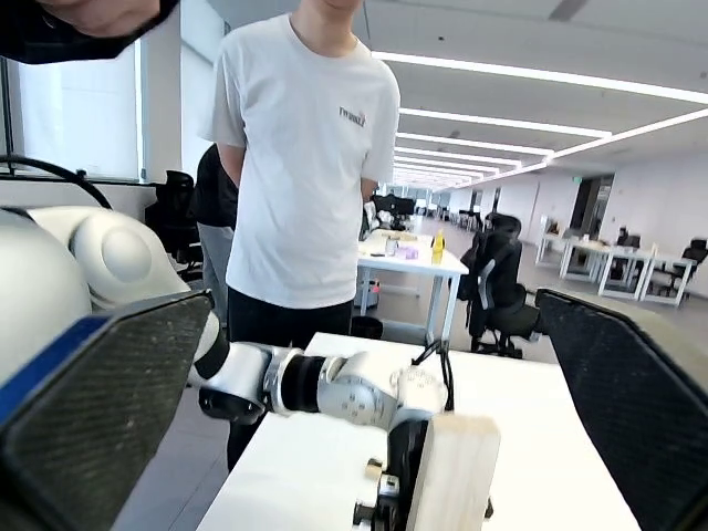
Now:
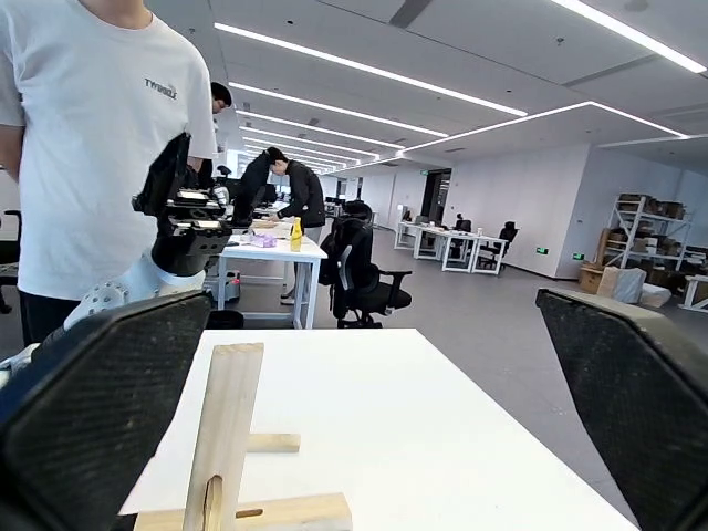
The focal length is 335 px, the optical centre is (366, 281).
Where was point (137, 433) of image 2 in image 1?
on the gripper
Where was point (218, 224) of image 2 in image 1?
moved
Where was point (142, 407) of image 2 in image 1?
on the gripper
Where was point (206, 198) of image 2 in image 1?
moved
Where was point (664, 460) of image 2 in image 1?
on the gripper
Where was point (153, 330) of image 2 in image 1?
on the gripper
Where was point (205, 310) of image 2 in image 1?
on the gripper
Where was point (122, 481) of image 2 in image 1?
on the gripper
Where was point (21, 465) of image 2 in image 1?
on the gripper
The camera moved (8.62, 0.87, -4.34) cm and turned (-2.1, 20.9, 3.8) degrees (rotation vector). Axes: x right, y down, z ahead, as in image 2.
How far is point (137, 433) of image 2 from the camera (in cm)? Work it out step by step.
Same point in image 1: it moves with the camera, so can't triangulate
Estimated depth ≈ 7.0 cm
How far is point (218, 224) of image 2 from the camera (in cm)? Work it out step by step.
Same point in image 1: it moved, so can't triangulate
Estimated depth ≈ 33.5 cm
